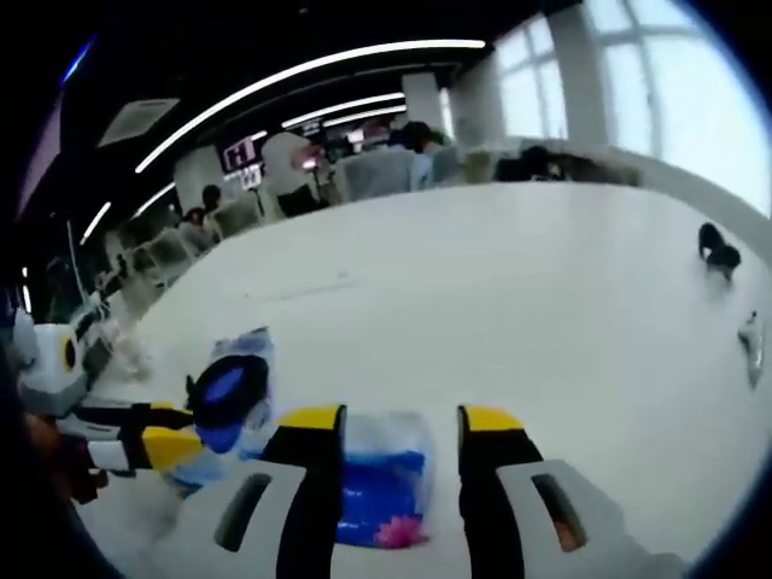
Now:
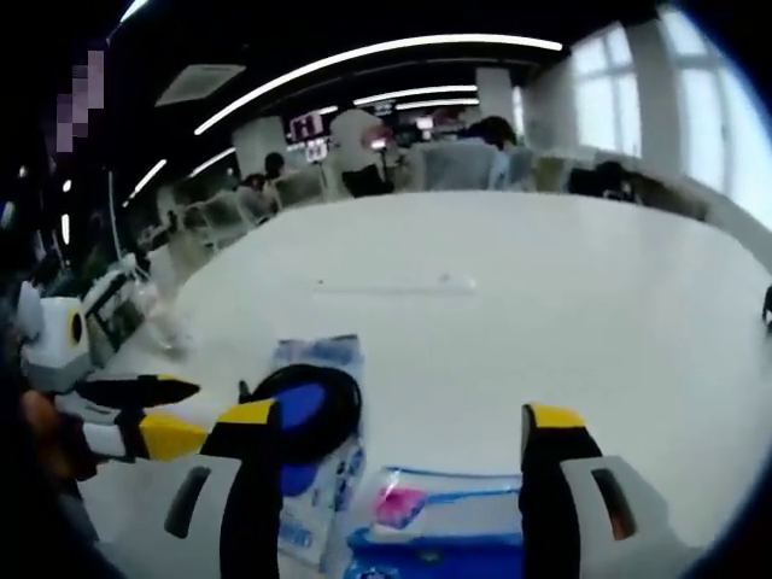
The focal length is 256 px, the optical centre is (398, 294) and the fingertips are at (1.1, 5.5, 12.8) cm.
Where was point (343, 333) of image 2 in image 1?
[258, 327]
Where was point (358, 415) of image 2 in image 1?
[267, 389]
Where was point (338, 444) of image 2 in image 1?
[248, 410]
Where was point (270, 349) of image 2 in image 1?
[210, 351]
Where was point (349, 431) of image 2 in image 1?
[257, 400]
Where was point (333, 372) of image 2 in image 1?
[251, 358]
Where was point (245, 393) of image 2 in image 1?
[190, 384]
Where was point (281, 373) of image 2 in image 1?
[214, 366]
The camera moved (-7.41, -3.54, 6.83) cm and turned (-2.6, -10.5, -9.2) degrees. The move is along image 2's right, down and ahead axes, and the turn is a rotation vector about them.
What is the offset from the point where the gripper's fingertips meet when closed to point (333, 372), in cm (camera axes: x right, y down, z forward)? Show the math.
Match in image 1: (251, 358)
Lens distortion: large, but it has little effect on this depth
With the camera's turn undone = (251, 358) rotated by (2.6, 10.5, 9.2) degrees = (302, 323)
Shift in y = 323 - 372 = -49 px
Pixels from centre = 323 - 294 = 29 px
Depth = (focal length × move down - pixels from centre × move ahead) / shift = (256 × (-3.54) - 29 × 6.83) / (-49) = (-906.24 - 198.07) / (-49) = -1104.31 / (-49) = 22.5 cm
Right of the camera ≈ -6.0 cm
Down from the camera ≈ 7.2 cm
Offset = (right, down, depth) - fingertips = (-6.0, 7.2, 22.5) - (1.1, 5.5, 12.8) = (-7.1, 1.7, 9.7) cm
Is that point where the fingertips would close? no
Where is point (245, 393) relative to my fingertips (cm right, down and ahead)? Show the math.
Match in image 1: (190, 384)
Lens distortion: large, but it has little effect on this depth
With the camera's turn undone = (190, 384) rotated by (2.6, 10.5, 9.2) degrees = (251, 335)
Shift in y = 335 - 393 = -58 px
Pixels from centre = 335 - 294 = 41 px
Depth = (focal length × move down - pixels from centre × move ahead) / shift = (256 × (-3.54) - 41 × 6.83) / (-58) = (-906.24 - 280.03) / (-58) = -1186.27 / (-58) = 20.5 cm
Right of the camera ≈ -15.0 cm
Down from the camera ≈ 9.8 cm
Offset = (right, down, depth) - fingertips = (-15.0, 9.8, 20.5) - (1.1, 5.5, 12.8) = (-16.1, 4.3, 7.7) cm
Is that point where the fingertips would close? no
